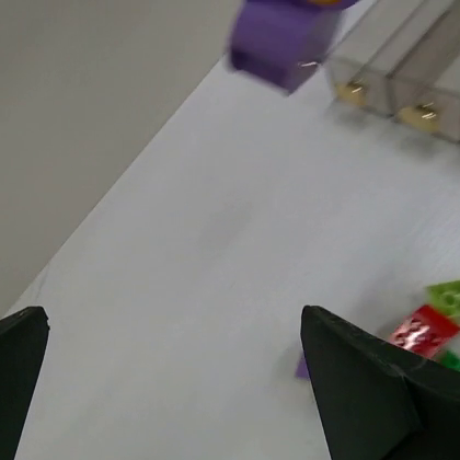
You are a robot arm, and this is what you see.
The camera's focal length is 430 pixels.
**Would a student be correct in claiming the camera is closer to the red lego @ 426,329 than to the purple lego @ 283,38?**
no

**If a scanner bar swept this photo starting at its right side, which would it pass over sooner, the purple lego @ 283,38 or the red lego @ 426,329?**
the red lego

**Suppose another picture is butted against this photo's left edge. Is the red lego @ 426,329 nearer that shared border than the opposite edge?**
no

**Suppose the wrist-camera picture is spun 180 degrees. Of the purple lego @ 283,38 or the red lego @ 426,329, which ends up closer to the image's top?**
the red lego

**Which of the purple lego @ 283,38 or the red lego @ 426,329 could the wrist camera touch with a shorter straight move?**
the purple lego

